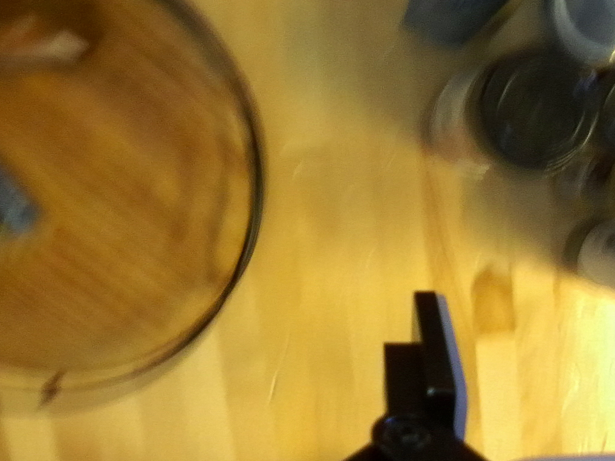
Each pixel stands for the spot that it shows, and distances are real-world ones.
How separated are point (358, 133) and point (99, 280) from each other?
179mm

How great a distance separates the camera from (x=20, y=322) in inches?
15.10

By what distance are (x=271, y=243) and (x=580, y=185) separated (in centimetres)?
19.0

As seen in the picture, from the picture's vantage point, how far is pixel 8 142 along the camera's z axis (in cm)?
37.3

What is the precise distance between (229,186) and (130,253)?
0.070 m

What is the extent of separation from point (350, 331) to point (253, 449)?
103 millimetres

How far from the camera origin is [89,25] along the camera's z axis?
1.205 feet

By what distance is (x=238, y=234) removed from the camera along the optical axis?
38.3 cm

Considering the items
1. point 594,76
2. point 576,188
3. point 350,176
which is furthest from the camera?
point 350,176

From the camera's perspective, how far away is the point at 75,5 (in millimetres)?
366

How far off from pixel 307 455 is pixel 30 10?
0.304 metres

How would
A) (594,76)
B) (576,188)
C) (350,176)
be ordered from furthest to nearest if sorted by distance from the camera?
(350,176) → (576,188) → (594,76)

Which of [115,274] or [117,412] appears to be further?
[117,412]

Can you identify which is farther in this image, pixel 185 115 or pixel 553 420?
pixel 553 420

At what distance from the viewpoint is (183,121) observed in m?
0.374

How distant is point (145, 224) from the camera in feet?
1.244

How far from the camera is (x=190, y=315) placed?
38.7cm

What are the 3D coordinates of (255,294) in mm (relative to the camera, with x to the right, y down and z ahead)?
(-33, 42, 411)

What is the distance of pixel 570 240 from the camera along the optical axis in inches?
16.00

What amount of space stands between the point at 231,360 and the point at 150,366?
2.04 inches

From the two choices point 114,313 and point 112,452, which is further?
point 112,452

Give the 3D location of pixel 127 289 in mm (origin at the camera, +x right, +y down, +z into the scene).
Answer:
(-105, 35, 383)

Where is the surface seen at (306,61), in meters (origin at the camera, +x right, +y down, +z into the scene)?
(0.000, -0.103, 0.397)
